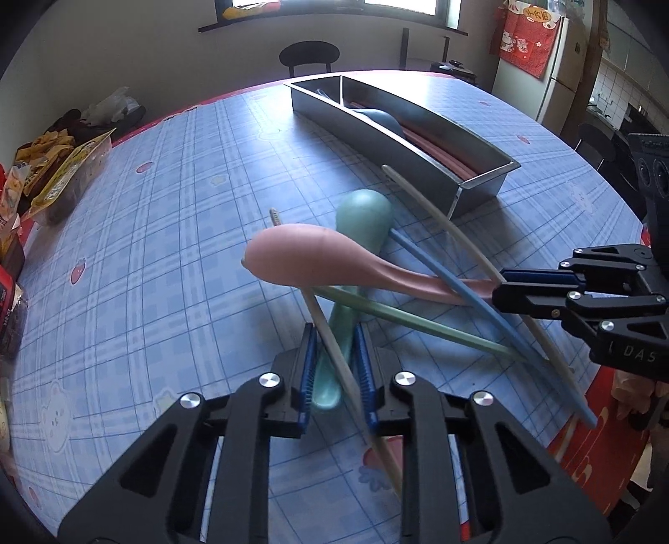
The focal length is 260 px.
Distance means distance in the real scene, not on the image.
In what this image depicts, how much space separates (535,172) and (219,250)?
0.363 m

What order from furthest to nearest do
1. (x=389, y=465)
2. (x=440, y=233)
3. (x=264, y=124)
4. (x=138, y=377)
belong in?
(x=264, y=124) > (x=440, y=233) > (x=138, y=377) > (x=389, y=465)

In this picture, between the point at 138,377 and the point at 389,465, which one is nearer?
the point at 389,465

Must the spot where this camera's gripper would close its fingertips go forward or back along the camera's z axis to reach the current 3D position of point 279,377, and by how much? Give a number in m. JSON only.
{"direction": "back", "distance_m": 0.053}

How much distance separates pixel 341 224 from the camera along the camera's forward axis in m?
0.151

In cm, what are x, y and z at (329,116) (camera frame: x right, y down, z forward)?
(-0.5, -16.0, 23.8)

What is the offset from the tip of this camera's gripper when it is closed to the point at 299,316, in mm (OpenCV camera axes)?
(-19, -9, 7)

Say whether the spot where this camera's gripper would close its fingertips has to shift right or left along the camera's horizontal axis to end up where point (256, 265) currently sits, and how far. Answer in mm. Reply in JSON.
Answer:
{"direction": "left", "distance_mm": 39}

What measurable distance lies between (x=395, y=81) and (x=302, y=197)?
41.9cm

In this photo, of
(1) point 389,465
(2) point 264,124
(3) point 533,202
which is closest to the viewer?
(1) point 389,465

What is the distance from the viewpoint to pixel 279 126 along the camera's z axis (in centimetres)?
27.3

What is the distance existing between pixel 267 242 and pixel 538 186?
0.301 metres

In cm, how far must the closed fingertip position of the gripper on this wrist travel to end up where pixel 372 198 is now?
8.2

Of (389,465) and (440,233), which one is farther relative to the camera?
(440,233)

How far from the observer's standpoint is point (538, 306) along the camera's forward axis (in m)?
0.100

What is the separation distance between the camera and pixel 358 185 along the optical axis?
202 millimetres

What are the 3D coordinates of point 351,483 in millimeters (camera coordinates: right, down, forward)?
(8, 99, 88)

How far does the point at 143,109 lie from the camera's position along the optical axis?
64.2 cm

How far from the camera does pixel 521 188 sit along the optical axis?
21.4 centimetres

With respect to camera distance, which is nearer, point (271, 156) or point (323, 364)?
point (323, 364)

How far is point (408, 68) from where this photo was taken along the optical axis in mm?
1132

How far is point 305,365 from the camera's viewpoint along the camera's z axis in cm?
8.8

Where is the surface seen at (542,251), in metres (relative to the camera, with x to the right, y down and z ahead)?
(0.175, -0.015, 0.165)

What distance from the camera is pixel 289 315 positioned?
138mm

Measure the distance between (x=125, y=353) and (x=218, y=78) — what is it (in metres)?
1.192

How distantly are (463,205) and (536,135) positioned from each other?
14.99 inches

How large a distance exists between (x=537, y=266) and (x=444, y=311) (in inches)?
3.98
